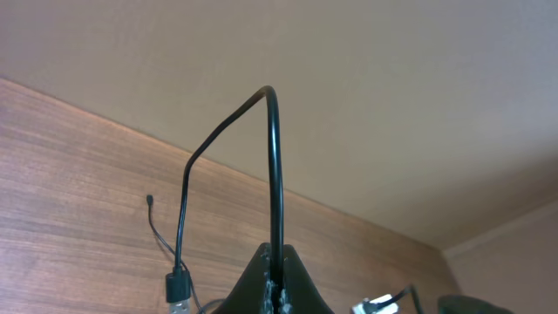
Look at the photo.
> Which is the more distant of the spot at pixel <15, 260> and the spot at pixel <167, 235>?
Comparing the spot at pixel <15, 260> with the spot at pixel <167, 235>, the object at greater depth is the spot at pixel <167, 235>.
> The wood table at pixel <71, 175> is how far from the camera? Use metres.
The z-distance from the camera to the wood table at pixel <71, 175> is 0.447 m.
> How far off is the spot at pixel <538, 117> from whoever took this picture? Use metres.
The spot at pixel <538, 117> appears at a camera distance of 0.590 m.
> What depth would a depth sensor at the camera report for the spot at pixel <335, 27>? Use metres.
Measured from the camera, the spot at pixel <335, 27> is 0.445 m away.
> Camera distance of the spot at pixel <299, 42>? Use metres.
The spot at pixel <299, 42> sits 0.461 m from the camera.
